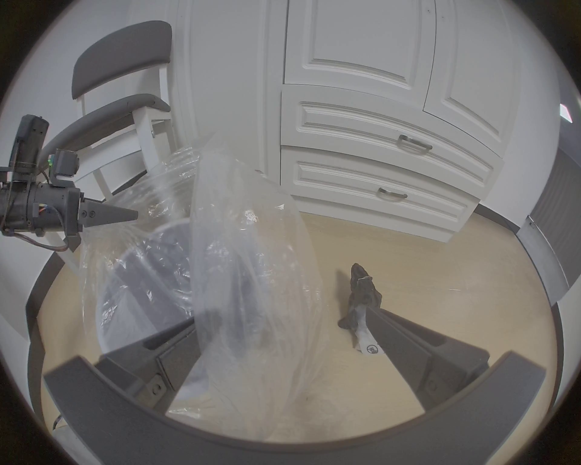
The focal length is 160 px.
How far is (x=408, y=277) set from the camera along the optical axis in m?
0.427

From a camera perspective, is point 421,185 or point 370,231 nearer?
point 421,185

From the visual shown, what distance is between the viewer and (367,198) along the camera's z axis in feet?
1.683

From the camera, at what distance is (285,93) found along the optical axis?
343 millimetres

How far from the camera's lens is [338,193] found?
52.8 cm

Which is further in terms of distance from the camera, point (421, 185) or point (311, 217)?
point (311, 217)

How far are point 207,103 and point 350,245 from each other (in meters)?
0.693

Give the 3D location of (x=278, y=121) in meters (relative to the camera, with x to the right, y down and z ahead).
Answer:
(-0.037, -0.336, 0.410)

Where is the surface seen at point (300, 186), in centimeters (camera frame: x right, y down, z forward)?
(3.7, -16.6, 55.0)

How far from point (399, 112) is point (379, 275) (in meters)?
0.471

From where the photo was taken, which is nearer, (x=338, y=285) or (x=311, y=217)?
(x=338, y=285)

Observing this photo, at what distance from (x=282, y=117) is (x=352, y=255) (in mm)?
478

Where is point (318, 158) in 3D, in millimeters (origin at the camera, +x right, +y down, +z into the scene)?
(89, -235, 463)

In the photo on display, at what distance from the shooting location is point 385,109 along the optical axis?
0.307 m

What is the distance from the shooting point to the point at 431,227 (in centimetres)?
51.4

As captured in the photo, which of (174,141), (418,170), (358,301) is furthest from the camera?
(174,141)

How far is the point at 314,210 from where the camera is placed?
622 millimetres

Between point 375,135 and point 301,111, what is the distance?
21.7 centimetres

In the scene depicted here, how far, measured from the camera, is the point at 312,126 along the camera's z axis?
0.393 m

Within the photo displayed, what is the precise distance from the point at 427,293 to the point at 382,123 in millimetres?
525

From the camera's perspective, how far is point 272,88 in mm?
345

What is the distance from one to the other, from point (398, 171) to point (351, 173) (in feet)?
0.511

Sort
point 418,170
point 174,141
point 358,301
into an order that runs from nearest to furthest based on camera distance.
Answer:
point 358,301, point 418,170, point 174,141
